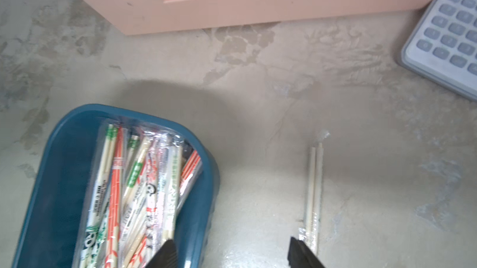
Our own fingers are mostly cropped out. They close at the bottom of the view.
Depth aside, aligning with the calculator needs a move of 19.3 cm to the right and 8.0 cm up.
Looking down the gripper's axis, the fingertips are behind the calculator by 12.4 cm.
